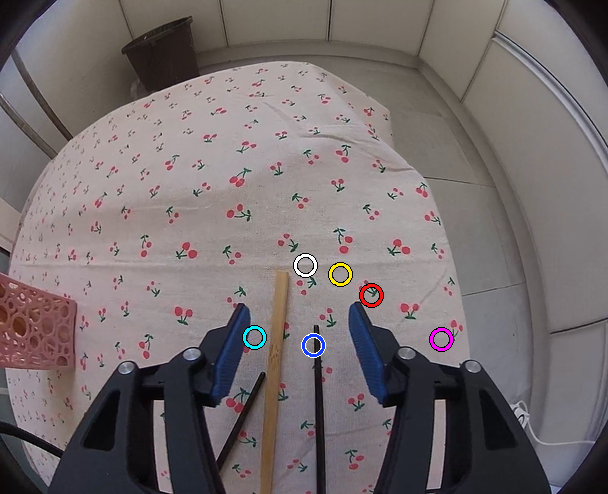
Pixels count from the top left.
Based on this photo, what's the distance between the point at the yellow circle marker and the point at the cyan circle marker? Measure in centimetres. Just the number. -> 6.7
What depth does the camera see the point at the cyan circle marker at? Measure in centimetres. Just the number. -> 13.5
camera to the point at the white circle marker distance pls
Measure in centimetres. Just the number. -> 15.1
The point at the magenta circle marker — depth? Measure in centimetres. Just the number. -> 13.2
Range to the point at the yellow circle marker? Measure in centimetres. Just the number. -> 14.9
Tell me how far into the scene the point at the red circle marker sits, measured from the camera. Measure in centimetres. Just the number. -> 14.5
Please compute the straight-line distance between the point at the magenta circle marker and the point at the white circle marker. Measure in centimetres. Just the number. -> 10.9
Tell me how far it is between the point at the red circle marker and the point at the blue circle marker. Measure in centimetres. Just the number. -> 4.9
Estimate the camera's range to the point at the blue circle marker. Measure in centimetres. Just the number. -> 13.4
